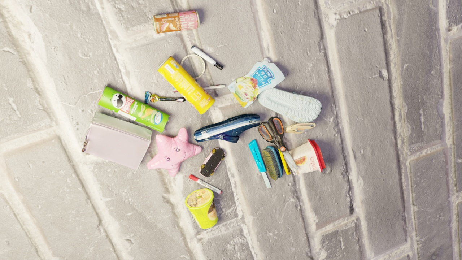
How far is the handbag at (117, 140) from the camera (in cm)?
111.7
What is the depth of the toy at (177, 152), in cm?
117.9
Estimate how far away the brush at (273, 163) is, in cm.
130.6
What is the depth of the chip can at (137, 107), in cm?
111.6
